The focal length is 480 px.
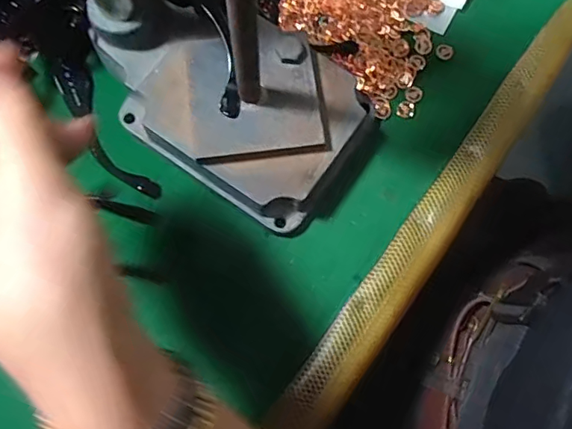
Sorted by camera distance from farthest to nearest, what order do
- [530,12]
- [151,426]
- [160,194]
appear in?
[530,12] → [160,194] → [151,426]

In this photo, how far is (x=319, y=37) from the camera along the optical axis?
34.7 centimetres

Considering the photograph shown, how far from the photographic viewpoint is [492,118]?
1.124 ft

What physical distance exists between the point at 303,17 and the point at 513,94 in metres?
0.163

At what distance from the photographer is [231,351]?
11.43 inches

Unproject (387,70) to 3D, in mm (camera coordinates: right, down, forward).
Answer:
(72, -102, 342)

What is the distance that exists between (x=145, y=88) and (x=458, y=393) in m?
0.311

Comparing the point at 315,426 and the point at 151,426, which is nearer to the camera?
the point at 151,426

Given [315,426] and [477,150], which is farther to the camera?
[477,150]

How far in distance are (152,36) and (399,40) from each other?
0.175 metres

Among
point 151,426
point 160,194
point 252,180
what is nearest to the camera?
point 151,426

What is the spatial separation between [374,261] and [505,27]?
207 mm

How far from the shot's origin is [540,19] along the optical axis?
1.197 feet

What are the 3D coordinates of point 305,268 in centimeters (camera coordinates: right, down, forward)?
(1.2, 3.5, 31.2)

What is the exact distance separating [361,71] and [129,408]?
26.8cm

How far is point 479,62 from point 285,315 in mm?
229

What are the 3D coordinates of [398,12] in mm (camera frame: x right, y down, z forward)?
(84, -151, 358)

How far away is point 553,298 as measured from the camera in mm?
339

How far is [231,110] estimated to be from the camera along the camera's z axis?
29.2cm

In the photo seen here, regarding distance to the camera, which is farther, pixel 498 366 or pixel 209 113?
pixel 498 366

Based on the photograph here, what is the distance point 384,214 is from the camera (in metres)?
0.322

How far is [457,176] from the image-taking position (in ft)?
1.088

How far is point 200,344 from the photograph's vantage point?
11.36 inches
